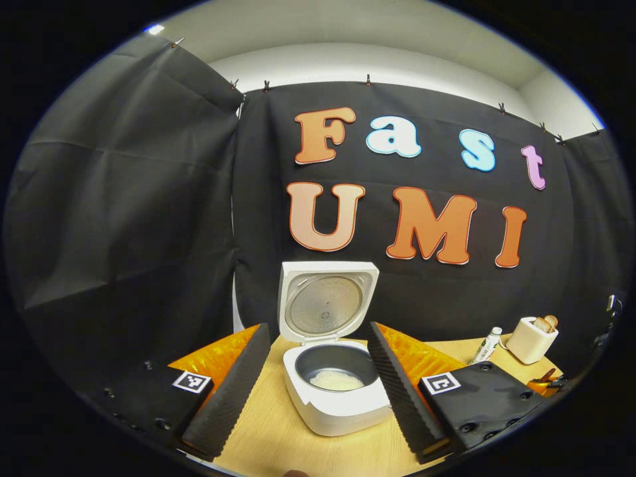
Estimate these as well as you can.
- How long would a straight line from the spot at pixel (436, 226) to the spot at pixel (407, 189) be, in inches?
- 8.1 inches
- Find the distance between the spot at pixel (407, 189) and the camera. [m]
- 0.781 meters
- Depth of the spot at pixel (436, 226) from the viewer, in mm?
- 759 millimeters
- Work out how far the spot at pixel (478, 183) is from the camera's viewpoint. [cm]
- 69.6 centimeters
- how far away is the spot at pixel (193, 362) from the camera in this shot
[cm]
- 8.2 centimeters
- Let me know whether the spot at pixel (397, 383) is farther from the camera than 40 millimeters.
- Yep
